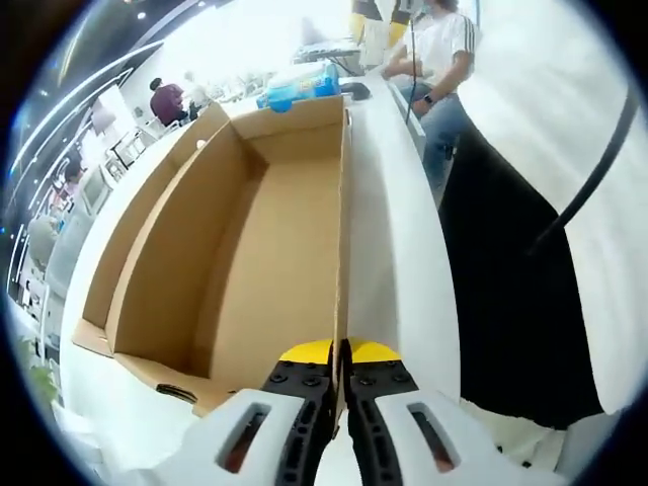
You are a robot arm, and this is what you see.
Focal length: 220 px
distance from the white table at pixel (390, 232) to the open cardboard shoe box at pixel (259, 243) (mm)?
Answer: 134
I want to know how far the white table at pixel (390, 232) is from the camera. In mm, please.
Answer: 204
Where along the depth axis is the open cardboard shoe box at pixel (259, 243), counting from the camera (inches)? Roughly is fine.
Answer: 8
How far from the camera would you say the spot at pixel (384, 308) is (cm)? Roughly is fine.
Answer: 17
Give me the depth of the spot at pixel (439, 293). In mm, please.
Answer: 165
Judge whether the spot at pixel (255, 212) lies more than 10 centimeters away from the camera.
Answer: yes
